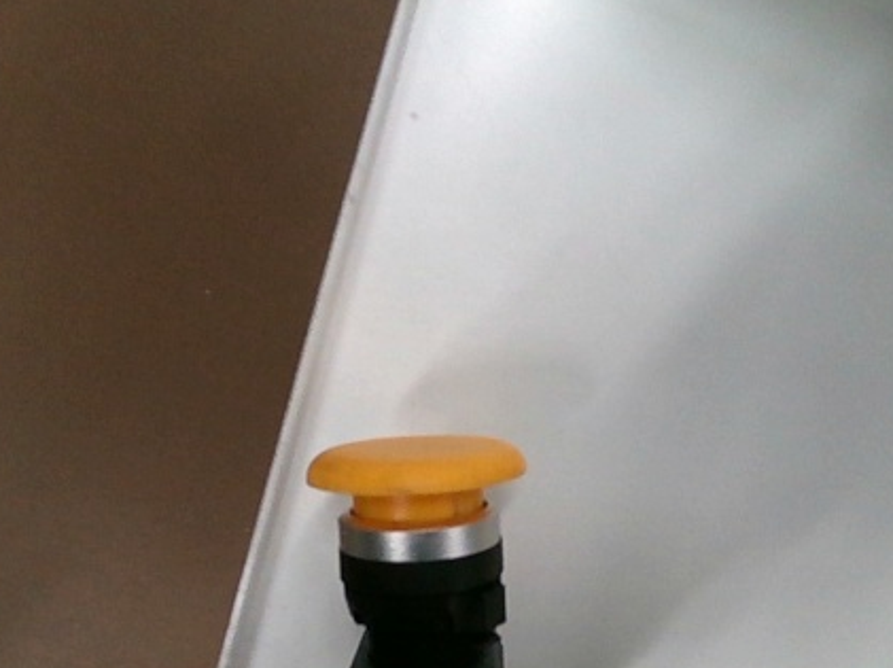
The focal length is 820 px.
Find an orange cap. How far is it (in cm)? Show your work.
Pixel: (408, 482)
Opposite edges: (315, 487), (518, 476)
Size in the image = √((518 − 315)² + (487 − 476)²) = 203 px
Actual size ≈ 3.6 cm
Distance = focal length × actual size ÷ size in the image = 820 × 3.6 ÷ 203 = 14.5 cm
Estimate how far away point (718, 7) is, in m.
0.188
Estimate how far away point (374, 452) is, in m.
0.150
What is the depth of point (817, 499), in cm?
20.2
